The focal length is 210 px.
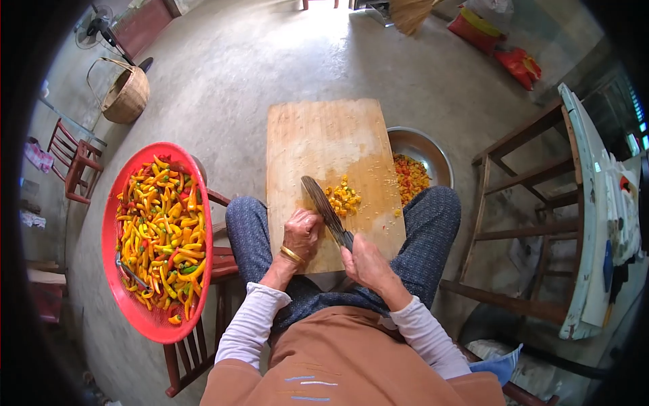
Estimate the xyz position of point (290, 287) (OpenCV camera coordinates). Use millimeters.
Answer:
(-107, 180, 428)

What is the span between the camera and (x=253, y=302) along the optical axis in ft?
1.06

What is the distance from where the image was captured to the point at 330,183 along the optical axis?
0.47m

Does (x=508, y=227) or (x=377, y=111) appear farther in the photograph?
(x=508, y=227)

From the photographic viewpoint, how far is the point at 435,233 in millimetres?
391

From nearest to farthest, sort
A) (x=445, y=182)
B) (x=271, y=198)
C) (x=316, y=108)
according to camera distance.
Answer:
1. (x=271, y=198)
2. (x=316, y=108)
3. (x=445, y=182)

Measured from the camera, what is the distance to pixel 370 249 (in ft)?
1.14

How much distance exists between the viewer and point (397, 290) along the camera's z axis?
309 millimetres

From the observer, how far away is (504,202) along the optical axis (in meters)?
0.84

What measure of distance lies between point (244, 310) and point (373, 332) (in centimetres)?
23.3

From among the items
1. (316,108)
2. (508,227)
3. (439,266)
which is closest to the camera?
(439,266)

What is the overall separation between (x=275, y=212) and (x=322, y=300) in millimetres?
227

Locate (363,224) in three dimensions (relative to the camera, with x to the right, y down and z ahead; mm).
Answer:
(55, 42, 466)

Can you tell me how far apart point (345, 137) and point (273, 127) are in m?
0.19

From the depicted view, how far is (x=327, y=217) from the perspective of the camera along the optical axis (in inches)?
17.19

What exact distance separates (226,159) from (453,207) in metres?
0.85

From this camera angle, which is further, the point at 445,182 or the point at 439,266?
the point at 445,182

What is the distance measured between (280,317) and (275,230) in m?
0.19

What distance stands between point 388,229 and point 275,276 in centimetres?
26.8

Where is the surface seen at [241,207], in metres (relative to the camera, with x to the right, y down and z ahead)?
(-0.206, 0.003, 0.403)

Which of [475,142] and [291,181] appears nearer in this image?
[291,181]

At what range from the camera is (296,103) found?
517 mm

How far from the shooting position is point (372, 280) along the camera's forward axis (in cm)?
31.9
